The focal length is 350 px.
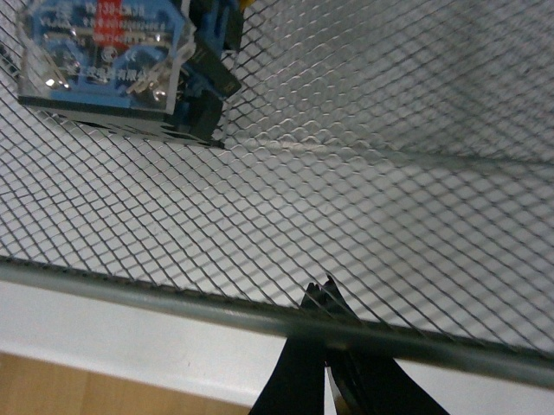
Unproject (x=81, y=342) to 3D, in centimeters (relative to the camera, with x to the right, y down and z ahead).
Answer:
(-10.1, 6.8, 17.6)

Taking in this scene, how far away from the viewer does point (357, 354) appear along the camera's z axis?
0.234 ft

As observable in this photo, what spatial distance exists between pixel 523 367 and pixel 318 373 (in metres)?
0.040

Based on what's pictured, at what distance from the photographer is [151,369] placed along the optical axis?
0.169 meters

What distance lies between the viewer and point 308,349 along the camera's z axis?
0.072 m

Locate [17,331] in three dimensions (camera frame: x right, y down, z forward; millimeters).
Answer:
(-140, 65, 184)

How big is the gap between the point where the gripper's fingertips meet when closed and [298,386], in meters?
0.038

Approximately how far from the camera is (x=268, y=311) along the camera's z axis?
76 millimetres

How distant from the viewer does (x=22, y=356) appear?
18.2 cm

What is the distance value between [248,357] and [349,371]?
10.2 cm

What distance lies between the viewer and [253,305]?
7.5 cm

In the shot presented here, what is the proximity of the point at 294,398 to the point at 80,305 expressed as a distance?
158 millimetres

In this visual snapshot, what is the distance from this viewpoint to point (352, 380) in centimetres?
6.8

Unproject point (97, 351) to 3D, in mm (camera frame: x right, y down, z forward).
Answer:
(-92, 72, 175)

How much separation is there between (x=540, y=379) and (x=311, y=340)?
4.5 centimetres

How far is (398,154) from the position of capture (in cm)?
13.3

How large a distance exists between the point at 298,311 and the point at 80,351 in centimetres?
15.2

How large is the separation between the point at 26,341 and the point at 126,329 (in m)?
0.060

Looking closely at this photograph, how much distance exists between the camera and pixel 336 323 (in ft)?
0.254
